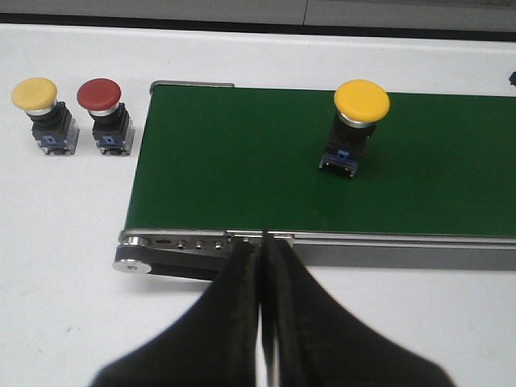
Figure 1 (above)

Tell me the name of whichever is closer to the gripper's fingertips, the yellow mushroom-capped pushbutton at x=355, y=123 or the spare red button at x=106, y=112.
The yellow mushroom-capped pushbutton
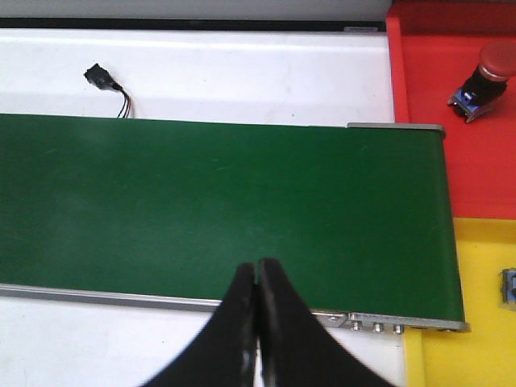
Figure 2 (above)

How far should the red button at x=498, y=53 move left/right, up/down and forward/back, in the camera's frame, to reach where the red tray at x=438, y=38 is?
Left by 6 millimeters, up by 50 millimeters and forward by 103 millimeters
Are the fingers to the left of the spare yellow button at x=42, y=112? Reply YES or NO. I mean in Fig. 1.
NO
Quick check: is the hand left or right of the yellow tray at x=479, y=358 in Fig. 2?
Left
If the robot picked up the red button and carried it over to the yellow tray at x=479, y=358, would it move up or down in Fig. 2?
Down
